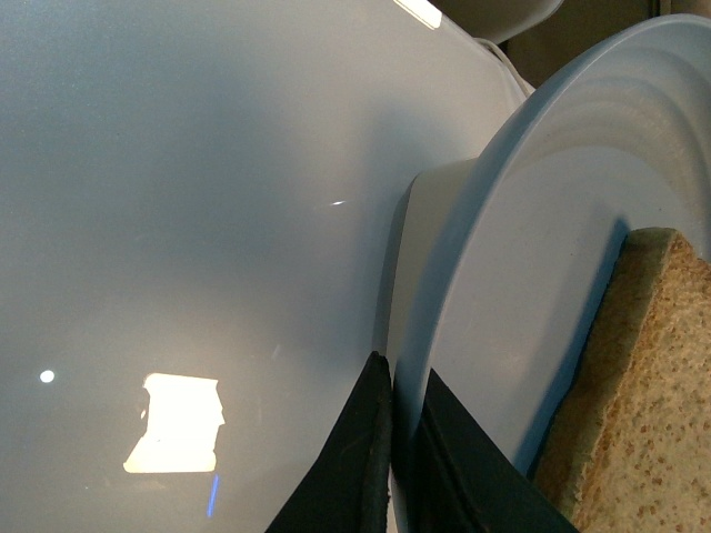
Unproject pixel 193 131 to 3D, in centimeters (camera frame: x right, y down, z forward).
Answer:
(-12.9, -11.3, 35.4)

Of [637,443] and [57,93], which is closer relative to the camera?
[637,443]

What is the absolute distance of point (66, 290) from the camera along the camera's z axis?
29.8 centimetres

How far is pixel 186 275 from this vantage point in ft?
1.131

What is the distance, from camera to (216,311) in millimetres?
357

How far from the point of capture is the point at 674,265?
0.478 ft

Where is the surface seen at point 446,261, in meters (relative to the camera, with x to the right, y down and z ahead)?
(0.017, -0.002, 0.081)

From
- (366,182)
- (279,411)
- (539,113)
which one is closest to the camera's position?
(539,113)

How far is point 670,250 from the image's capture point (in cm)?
14.7

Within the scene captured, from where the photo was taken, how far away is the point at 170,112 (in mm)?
345

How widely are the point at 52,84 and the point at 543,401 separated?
1.162ft

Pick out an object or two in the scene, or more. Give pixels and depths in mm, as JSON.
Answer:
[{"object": "bread", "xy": [644, 421], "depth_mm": 130}]

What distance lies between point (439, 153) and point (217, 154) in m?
0.251

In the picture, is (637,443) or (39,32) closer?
(637,443)

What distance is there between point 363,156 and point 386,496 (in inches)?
16.13

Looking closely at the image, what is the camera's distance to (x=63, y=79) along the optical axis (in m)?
0.304

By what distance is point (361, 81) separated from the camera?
0.449 metres

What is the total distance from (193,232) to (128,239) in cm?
4.8
